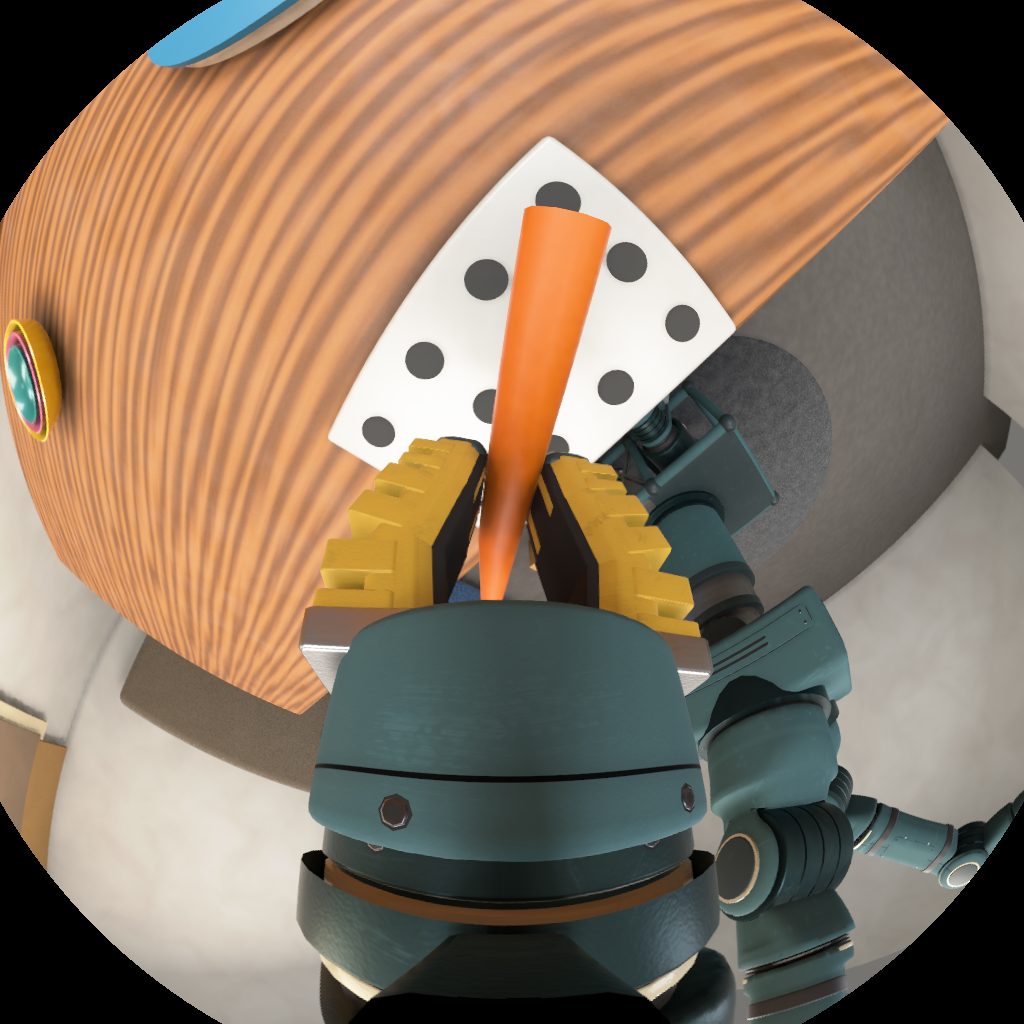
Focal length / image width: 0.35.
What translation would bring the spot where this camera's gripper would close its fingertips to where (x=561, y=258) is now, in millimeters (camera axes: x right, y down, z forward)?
(12, -53, -53)

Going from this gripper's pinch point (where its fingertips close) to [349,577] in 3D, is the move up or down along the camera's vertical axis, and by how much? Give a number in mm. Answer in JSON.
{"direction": "down", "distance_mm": 17}

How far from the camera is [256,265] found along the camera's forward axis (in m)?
0.134

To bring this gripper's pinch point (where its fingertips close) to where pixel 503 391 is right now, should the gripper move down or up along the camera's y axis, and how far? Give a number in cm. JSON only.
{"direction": "up", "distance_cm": 2.9}

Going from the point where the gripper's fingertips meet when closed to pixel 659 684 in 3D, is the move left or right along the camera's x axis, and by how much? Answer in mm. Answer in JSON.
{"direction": "right", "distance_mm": 22}

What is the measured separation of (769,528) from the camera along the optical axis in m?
1.381

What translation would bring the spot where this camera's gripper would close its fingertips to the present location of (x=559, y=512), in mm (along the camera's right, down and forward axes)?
(14, 4, -21)

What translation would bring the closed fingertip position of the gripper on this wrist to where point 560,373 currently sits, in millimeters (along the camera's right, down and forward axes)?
(14, -32, -32)

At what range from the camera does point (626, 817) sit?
0.026 m

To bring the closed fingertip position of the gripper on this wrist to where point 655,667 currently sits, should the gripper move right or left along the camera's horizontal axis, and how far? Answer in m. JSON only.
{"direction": "right", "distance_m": 0.022}

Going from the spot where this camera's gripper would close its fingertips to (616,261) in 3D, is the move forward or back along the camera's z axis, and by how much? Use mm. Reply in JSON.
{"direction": "forward", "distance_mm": 22}

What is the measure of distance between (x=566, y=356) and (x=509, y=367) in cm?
1.5

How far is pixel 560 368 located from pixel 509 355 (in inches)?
0.53

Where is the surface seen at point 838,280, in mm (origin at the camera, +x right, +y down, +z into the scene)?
(1120, -794, 650)

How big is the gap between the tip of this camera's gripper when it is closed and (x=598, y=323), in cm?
11.5

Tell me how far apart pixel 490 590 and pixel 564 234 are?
0.128 metres

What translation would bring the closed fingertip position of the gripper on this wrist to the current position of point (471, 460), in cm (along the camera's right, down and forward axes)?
(-1.1, -1.2, -1.3)

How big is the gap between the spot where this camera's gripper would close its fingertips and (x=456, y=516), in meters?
0.034

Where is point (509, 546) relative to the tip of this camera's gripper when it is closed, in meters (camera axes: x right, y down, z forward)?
(0.000, 0.016, 0.010)

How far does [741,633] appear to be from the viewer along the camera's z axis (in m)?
0.315
